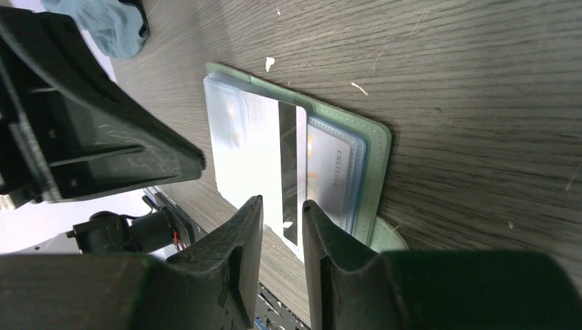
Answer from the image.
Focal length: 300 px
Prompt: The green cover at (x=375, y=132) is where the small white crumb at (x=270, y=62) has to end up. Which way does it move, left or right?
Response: right

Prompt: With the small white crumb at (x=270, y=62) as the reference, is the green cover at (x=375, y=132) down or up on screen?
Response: down

